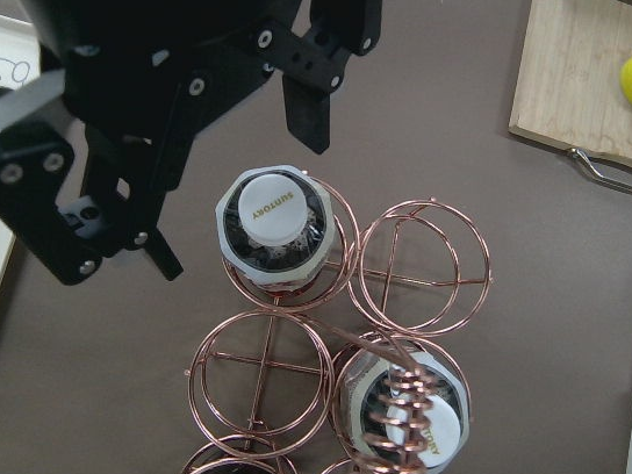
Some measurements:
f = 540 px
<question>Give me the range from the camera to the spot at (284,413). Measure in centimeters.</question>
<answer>It's roughly 43.7 cm from the lens.</answer>
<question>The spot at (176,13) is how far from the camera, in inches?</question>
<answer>Roughly 5.1 in from the viewpoint.</answer>
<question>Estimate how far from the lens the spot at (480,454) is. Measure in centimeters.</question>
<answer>Depth: 45.5 cm.</answer>
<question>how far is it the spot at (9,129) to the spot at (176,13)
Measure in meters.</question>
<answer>0.050 m or so.</answer>
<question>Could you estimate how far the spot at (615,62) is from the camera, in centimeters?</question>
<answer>I'd estimate 51.5 cm.</answer>
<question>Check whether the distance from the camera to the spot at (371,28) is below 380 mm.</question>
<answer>yes</answer>
